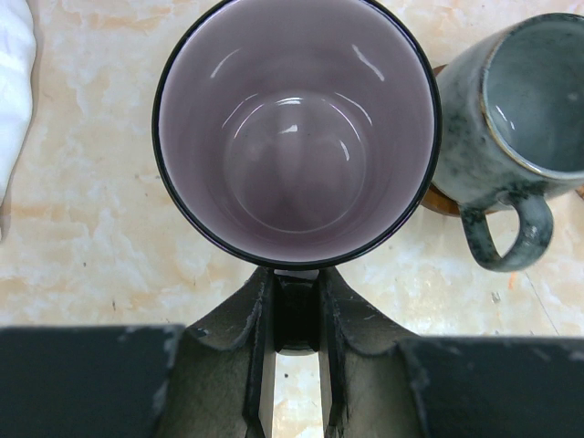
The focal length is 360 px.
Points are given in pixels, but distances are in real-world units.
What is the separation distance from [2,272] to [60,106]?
4.73 inches

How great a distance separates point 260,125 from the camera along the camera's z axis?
0.502 ft

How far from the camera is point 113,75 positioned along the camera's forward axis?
25.0 cm

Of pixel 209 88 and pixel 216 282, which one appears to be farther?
pixel 216 282

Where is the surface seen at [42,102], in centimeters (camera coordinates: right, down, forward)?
(-17.8, -8.2, 24.7)

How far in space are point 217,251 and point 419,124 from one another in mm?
169

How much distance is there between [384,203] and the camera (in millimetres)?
126

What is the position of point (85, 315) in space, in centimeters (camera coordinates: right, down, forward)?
(-14.2, 6.4, 23.8)

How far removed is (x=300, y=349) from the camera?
4.87 inches

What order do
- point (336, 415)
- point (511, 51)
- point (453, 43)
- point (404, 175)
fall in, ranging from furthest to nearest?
point (453, 43) → point (511, 51) → point (404, 175) → point (336, 415)

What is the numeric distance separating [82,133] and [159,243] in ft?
0.31

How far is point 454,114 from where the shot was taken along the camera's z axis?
0.577 ft

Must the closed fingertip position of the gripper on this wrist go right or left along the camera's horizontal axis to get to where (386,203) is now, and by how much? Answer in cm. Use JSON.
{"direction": "right", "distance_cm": 3.1}

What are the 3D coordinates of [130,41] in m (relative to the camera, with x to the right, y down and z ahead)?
(-0.119, -0.128, 0.253)

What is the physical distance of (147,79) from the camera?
0.824 ft

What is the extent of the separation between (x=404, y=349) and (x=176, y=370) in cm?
2.3

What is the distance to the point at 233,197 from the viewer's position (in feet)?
0.49

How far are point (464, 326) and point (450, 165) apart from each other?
12.3 cm

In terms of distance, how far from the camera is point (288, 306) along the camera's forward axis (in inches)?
4.81

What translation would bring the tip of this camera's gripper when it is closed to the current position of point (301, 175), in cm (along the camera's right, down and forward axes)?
(0.1, -3.8, 0.6)

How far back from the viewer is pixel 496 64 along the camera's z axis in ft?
0.66

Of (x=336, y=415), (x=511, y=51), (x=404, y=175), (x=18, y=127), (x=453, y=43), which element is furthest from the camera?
(x=453, y=43)

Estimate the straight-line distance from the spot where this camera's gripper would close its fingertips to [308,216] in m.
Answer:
0.02

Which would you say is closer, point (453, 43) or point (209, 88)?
point (209, 88)

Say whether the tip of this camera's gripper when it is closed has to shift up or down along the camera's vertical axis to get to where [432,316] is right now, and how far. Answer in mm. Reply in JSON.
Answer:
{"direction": "down", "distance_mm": 48}

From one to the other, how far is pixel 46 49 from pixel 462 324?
0.35 m

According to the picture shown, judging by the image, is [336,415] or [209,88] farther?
[209,88]
